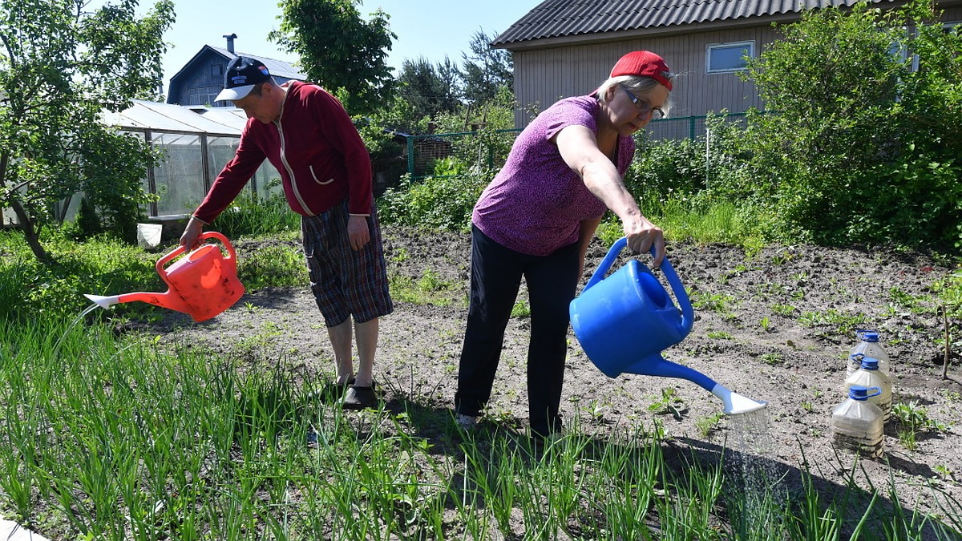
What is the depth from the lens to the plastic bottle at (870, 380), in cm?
253.1
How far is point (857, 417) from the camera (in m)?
2.404
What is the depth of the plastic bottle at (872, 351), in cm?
262.1
